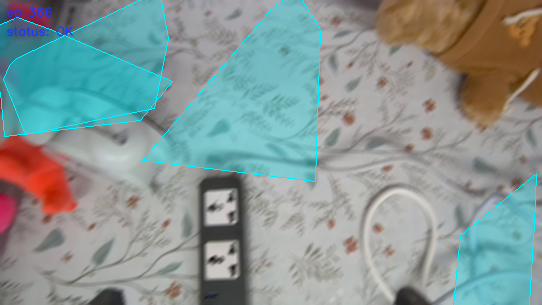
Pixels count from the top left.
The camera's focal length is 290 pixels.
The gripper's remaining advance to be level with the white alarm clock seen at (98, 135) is 0.14 m.
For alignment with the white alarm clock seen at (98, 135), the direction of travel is left.
